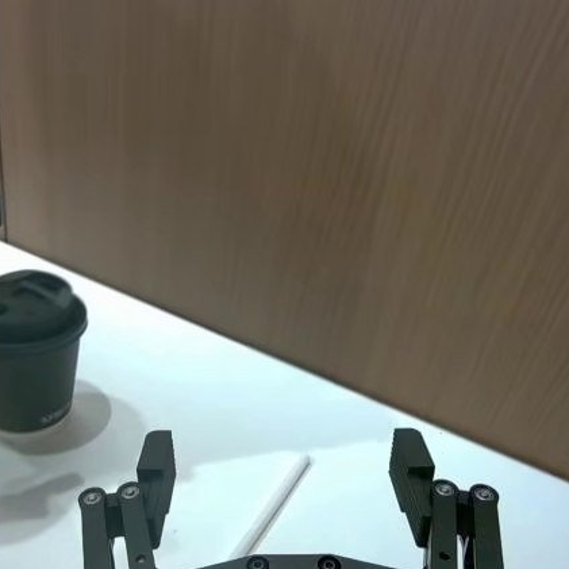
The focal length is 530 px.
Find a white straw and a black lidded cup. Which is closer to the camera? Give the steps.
White straw: at (273, 504), depth ≈ 38.1 cm
Black lidded cup: at (22, 354), depth ≈ 34.0 cm
Depths: 34.0 < 38.1
Closer to the camera: black lidded cup
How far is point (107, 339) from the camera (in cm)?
52.6
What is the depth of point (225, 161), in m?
0.485
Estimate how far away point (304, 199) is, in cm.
46.3
